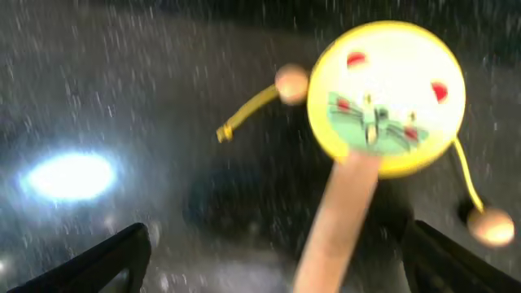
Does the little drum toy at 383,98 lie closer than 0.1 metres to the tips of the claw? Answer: yes
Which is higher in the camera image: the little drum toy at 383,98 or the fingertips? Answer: the little drum toy at 383,98
